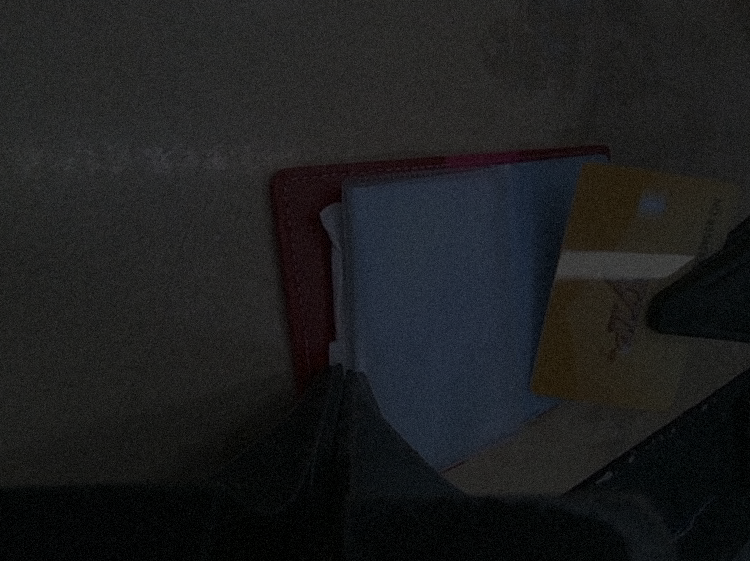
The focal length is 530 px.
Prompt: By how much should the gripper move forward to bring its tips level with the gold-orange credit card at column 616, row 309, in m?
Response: Approx. 0.037m.

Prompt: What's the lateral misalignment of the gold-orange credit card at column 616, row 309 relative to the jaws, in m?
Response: About 0.094m to the right.

